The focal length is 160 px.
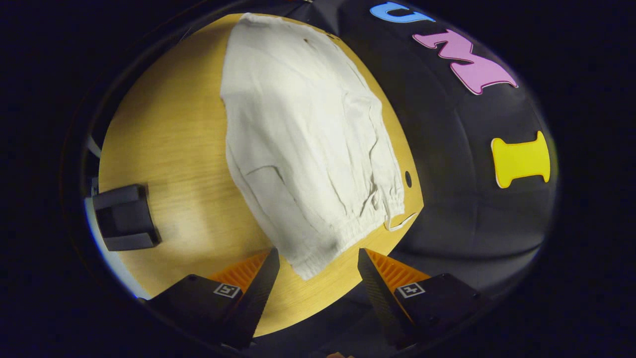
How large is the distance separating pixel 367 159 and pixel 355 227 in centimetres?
13.2

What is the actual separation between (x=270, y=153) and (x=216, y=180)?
0.198 feet

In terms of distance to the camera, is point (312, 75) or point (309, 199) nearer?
point (309, 199)

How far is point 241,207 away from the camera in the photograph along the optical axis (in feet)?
0.421

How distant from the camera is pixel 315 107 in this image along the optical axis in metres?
0.205

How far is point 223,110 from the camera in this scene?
12.4cm

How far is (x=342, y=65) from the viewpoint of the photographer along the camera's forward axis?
0.330 meters

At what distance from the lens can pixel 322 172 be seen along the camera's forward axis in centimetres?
18.8

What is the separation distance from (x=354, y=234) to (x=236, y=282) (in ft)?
0.555

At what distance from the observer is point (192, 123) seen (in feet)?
0.334

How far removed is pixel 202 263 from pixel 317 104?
25.9 cm

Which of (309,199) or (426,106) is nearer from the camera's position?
(309,199)

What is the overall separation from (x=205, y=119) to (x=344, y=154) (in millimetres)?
183

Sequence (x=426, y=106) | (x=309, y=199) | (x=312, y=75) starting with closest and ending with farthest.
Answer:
(x=309, y=199), (x=312, y=75), (x=426, y=106)

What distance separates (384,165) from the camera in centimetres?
30.7

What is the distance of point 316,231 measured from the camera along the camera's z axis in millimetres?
168

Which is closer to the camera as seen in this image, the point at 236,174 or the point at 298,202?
the point at 236,174

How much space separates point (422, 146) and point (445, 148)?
0.098m

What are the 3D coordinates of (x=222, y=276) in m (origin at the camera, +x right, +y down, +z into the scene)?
(-0.067, 0.073, 0.077)

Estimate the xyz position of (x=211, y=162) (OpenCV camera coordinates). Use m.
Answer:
(-0.094, -0.021, 0.116)

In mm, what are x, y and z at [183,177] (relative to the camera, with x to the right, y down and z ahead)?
(-113, -5, 96)

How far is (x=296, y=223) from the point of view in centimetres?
15.5

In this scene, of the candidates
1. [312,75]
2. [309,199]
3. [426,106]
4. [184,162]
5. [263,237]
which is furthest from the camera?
[426,106]
